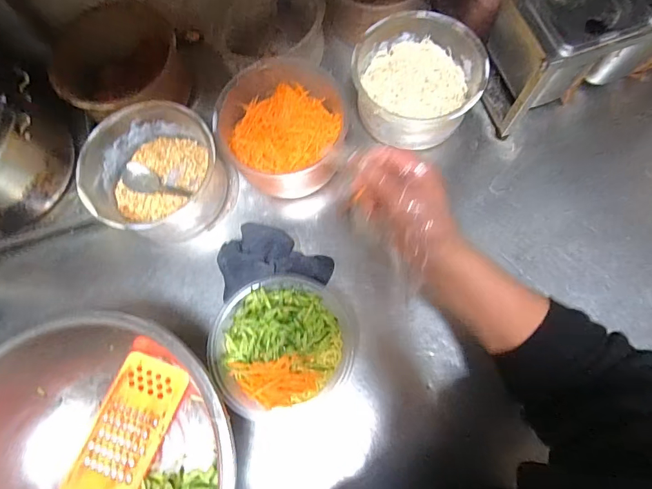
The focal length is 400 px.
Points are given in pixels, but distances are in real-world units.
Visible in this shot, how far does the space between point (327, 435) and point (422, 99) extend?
534 millimetres

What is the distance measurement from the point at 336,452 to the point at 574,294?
42.4 centimetres

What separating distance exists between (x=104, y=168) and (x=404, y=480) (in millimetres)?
558

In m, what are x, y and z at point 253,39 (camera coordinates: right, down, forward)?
(-0.119, -0.335, 0.658)

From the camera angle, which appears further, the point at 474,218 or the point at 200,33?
the point at 200,33

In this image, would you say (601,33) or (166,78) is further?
(166,78)

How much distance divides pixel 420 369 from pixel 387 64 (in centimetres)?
43.5

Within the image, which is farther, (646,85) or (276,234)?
(646,85)

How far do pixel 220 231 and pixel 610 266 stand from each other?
0.544 metres

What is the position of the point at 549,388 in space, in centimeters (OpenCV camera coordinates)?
(19.4, 12.5, 34.4)

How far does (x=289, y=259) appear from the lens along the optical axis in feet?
1.747

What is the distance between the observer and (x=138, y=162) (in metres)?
0.597

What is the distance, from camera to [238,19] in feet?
2.082

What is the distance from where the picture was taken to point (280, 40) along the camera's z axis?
2.197 feet

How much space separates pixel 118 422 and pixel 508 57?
2.369ft

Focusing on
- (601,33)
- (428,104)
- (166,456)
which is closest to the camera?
(601,33)

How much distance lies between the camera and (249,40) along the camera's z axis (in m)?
0.658

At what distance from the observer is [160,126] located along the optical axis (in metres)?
0.572

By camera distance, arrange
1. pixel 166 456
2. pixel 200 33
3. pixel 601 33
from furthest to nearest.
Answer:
pixel 200 33, pixel 166 456, pixel 601 33

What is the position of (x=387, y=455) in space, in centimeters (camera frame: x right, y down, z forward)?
(7.5, 25.8, 48.6)

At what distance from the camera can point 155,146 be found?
601 mm

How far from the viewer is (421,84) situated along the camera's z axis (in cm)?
58.0

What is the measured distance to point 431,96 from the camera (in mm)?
574
